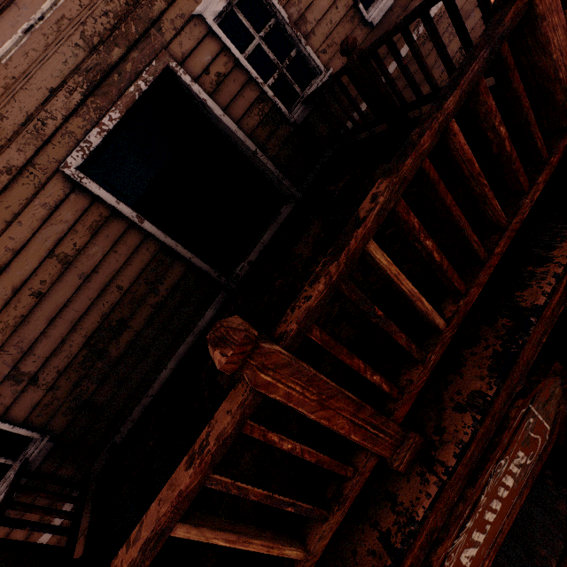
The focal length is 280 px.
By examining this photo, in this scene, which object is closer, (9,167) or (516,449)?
(516,449)

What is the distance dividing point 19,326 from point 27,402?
36.0 inches

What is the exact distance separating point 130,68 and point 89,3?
621mm

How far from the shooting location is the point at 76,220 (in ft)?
10.4

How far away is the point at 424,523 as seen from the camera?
125 cm

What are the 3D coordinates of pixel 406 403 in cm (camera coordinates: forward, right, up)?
(127, 55, -54)

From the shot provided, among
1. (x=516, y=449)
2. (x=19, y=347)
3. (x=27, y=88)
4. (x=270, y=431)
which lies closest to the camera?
(x=270, y=431)

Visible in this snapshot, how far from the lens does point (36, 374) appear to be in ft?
10.7

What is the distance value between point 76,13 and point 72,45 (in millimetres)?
318

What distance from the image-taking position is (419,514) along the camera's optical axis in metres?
1.18

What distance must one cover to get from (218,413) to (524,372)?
1.46 meters

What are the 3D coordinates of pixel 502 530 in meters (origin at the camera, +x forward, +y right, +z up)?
(1.62, 1.25, -1.41)

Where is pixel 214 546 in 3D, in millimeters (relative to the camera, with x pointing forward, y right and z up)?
(1828, -443, -1694)

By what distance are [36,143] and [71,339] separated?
2146 millimetres

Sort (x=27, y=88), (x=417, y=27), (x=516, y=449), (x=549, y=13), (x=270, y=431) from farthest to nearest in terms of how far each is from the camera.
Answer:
(x=417, y=27)
(x=27, y=88)
(x=516, y=449)
(x=549, y=13)
(x=270, y=431)

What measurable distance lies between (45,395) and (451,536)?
412 centimetres

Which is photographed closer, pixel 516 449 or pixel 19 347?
pixel 516 449

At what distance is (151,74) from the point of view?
314cm

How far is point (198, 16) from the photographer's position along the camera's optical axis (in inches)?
131

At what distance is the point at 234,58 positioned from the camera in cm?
357

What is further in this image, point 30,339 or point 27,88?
point 30,339

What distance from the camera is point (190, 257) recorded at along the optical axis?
3.65 m

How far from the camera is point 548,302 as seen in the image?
1.32 meters
